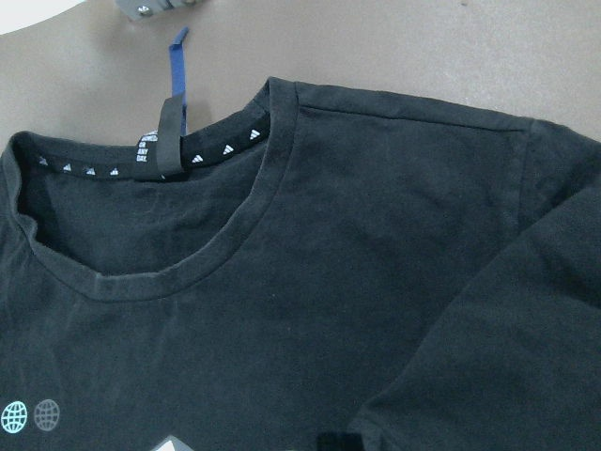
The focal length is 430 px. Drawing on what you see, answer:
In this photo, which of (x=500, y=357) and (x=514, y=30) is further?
(x=514, y=30)

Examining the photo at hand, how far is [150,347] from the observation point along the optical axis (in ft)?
0.82

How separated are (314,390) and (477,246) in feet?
0.36

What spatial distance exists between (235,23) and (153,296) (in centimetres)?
18.6

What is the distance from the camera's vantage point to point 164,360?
24.6 centimetres

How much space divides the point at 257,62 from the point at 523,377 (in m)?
0.23

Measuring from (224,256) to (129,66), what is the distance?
0.16 m

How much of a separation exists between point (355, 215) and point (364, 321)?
2.25 inches

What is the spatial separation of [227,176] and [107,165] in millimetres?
87

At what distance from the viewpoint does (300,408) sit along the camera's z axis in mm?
222

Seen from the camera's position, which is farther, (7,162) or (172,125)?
(7,162)

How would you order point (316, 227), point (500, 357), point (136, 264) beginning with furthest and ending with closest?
1. point (136, 264)
2. point (316, 227)
3. point (500, 357)

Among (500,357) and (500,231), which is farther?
(500,231)

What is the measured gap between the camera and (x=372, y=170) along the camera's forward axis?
0.24 metres

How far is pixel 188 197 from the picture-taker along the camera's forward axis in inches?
10.48

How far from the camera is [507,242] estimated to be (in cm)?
21.6

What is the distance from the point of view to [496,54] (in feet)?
0.81

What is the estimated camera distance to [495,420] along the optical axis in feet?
0.63

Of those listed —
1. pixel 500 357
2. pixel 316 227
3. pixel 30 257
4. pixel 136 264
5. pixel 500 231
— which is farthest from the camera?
pixel 30 257

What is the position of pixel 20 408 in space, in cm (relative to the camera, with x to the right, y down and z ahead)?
(-17.0, 11.1, 26.1)

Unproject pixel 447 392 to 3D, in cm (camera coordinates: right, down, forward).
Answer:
(6.7, 7.7, 19.9)

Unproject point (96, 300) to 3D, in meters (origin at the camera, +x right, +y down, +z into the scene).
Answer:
(-0.125, 0.046, 0.264)

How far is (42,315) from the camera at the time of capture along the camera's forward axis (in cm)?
27.2
